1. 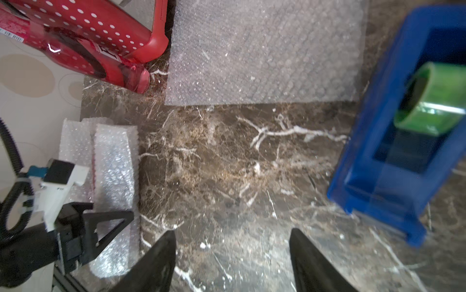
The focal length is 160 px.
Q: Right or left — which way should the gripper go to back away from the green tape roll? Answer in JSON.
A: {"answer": "left"}
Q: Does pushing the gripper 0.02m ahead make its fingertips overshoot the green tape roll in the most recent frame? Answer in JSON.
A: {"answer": false}
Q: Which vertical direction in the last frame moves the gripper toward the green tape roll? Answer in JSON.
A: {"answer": "up"}
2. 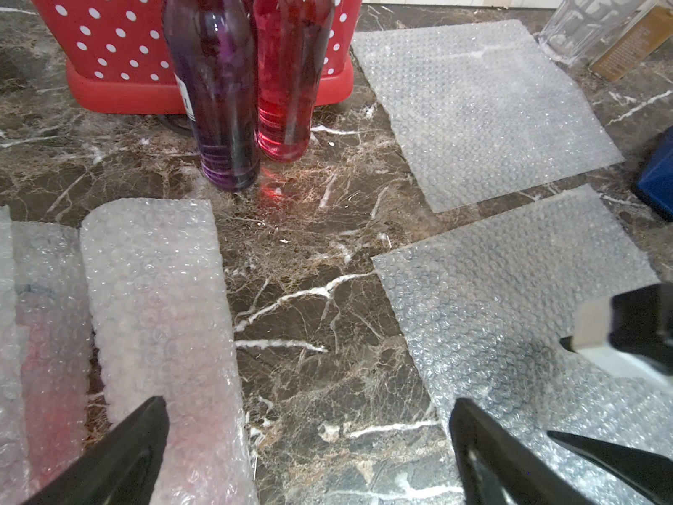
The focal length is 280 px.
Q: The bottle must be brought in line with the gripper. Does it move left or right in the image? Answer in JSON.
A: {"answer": "right"}
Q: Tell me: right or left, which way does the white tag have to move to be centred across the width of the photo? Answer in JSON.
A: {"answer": "right"}
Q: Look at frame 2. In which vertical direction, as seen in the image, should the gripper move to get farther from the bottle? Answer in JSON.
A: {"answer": "down"}
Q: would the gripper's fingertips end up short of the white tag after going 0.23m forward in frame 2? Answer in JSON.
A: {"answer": false}
